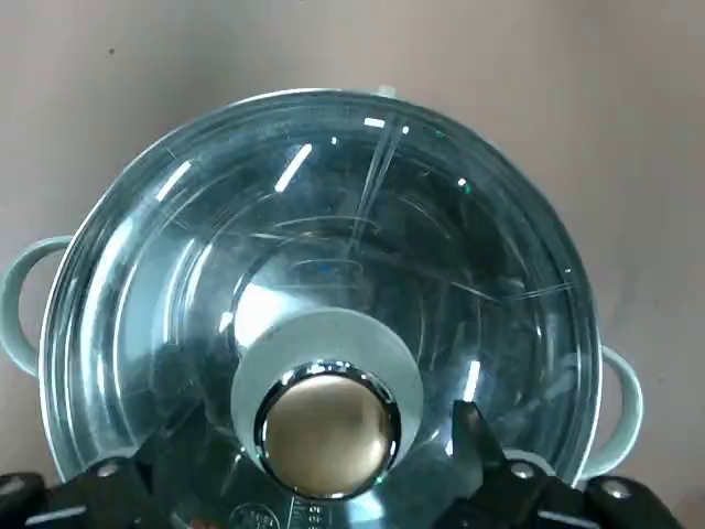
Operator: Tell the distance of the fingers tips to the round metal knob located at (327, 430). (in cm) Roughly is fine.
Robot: around 3 cm
